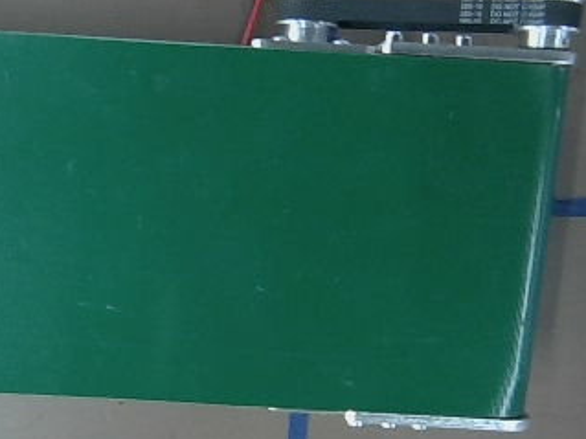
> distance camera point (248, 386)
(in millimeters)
approx. 358 millimeters
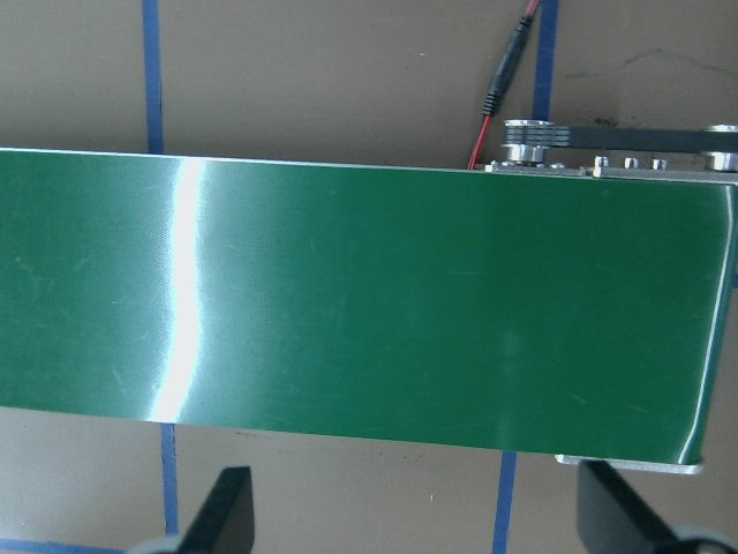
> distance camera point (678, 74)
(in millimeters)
approx. 316 millimeters
